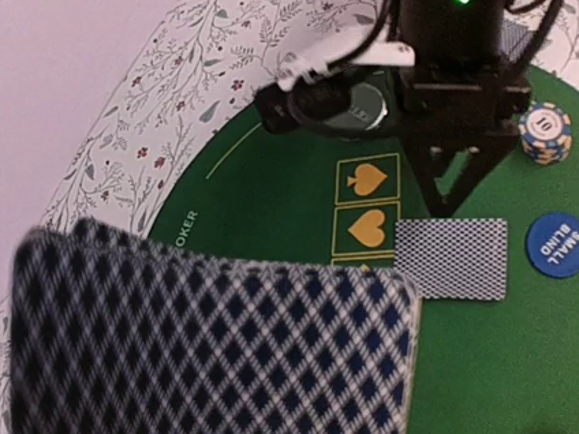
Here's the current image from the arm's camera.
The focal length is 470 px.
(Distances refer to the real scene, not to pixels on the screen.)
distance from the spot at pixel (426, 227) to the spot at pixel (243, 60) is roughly 309 mm
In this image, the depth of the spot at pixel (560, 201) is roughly 307 mm.
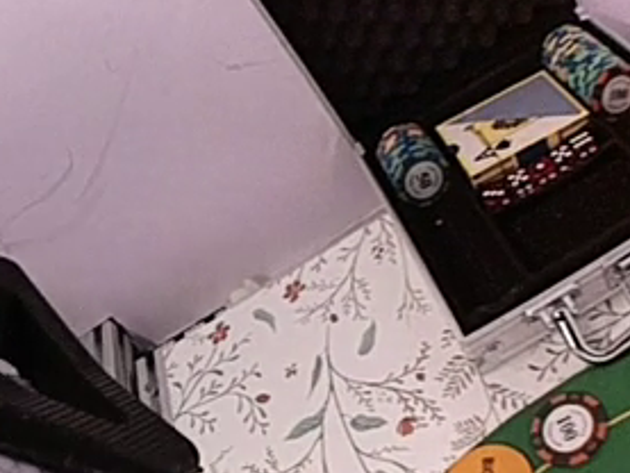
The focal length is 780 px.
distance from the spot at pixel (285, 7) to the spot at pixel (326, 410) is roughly 252 mm
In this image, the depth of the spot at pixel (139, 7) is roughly 494 mm.
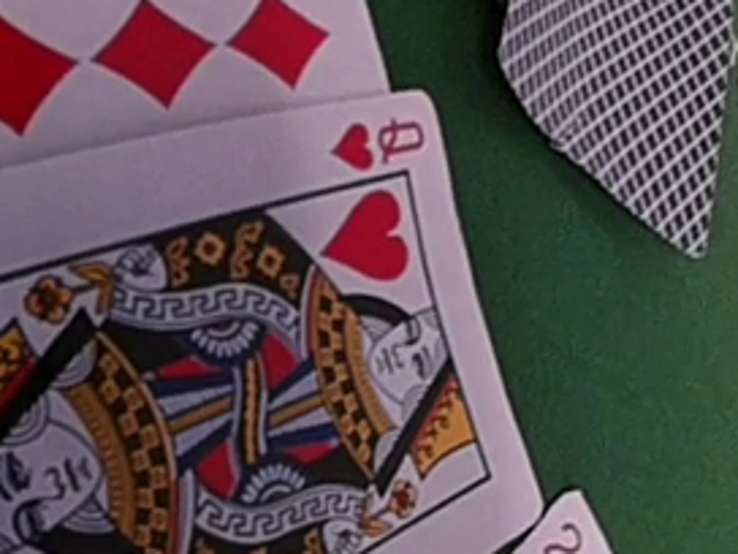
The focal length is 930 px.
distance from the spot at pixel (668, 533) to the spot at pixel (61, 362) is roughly 119 mm
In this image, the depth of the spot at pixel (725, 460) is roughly 179 mm.
